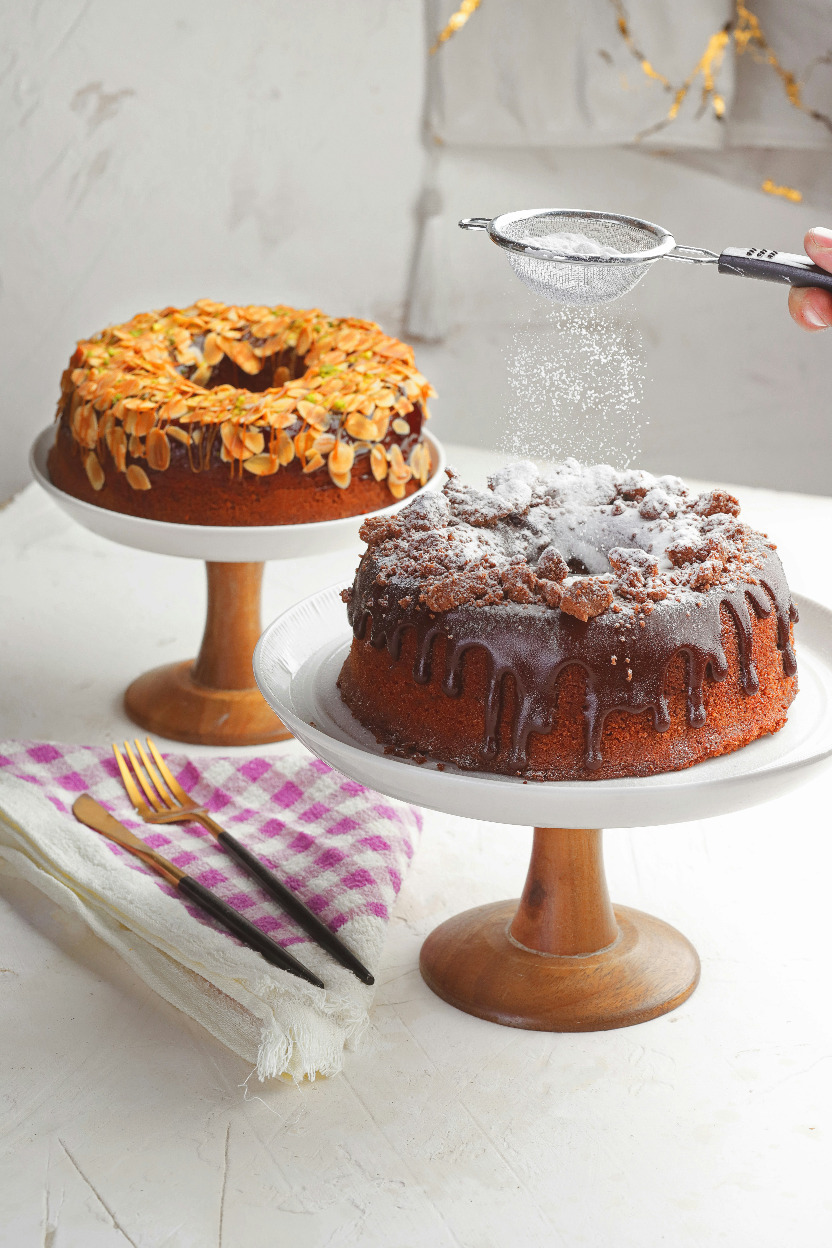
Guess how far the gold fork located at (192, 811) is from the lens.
~107.7 centimeters
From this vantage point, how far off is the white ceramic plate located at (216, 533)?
~115.6 centimeters
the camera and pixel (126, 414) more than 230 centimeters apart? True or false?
false
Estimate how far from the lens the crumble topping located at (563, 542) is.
~92.6 centimeters
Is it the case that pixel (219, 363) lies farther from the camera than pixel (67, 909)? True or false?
true
